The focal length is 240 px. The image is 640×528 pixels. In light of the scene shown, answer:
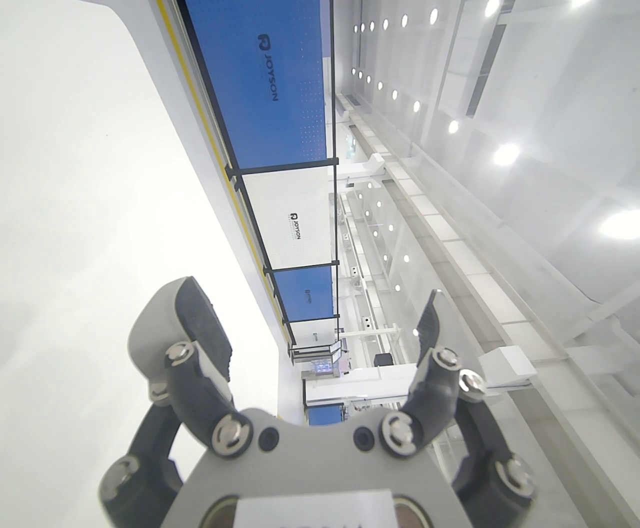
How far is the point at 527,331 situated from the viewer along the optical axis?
490.6 centimetres

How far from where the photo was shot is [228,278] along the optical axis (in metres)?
0.534

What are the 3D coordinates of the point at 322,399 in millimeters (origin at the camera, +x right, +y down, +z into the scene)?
(67, 2517, 4660)

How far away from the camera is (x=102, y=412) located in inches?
8.18

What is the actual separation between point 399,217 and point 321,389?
20.161ft

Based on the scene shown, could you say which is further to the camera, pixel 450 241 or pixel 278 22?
pixel 450 241

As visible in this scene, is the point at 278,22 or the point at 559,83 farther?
the point at 559,83

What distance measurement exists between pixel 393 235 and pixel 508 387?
5.347 m

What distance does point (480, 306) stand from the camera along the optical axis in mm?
5630

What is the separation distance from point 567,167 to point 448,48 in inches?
184.67

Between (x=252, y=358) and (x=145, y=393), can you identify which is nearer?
(x=145, y=393)

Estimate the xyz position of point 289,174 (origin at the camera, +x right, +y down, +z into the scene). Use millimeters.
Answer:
(-292, -1051, 2241)

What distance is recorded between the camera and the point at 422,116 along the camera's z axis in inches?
284.51

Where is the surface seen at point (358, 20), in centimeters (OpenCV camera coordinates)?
(166.4, -1093.5, 932.6)

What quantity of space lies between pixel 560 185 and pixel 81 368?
21.268ft

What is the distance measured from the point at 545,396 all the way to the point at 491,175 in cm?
488.8

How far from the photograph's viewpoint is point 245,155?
6.956 feet

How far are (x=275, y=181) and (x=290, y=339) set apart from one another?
9.249 ft

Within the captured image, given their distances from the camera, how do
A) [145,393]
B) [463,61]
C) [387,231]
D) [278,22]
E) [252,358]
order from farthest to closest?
[387,231]
[463,61]
[278,22]
[252,358]
[145,393]

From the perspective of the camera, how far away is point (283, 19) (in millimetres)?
1517

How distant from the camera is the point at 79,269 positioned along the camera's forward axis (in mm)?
201

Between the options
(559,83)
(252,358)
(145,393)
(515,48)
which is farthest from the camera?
(515,48)

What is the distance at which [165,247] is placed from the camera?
1.053ft
